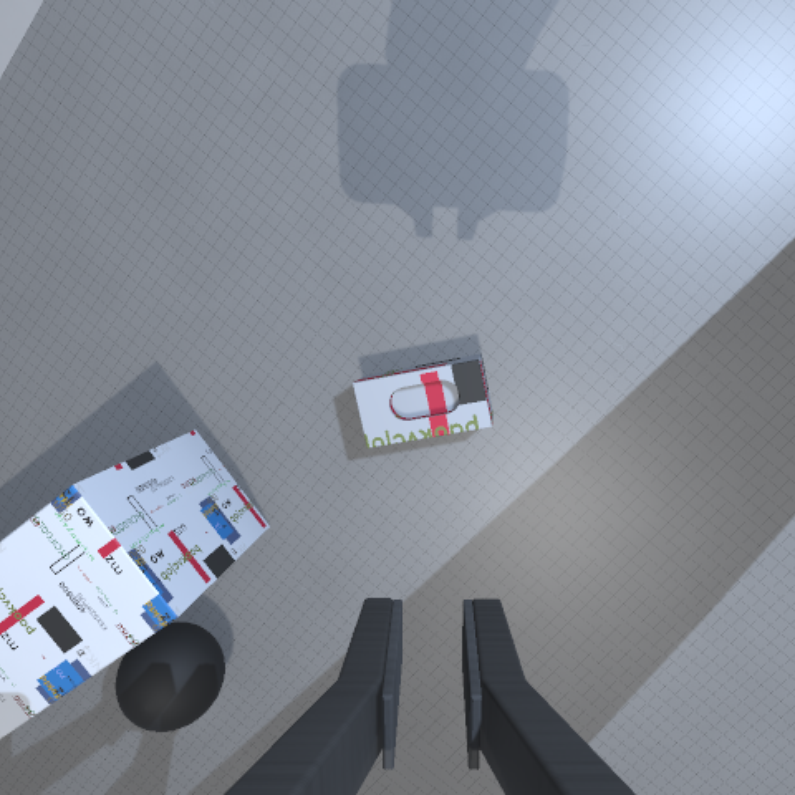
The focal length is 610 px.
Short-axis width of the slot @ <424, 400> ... 2 cm
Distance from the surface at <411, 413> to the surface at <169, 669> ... 22 cm
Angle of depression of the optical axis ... 75°
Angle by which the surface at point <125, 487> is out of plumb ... 0°
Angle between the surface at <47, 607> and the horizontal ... 0°
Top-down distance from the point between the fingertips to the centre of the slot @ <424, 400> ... 4 cm
